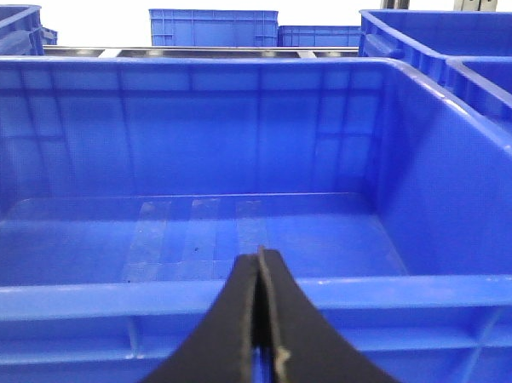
Operator: Distance the end effector must still advance to draw even with the box @ (194,231)? (Unit: centimeters) Round it. Number only.
Robot: 29
Operator: am i left of the box @ (194,231)
Robot: nope
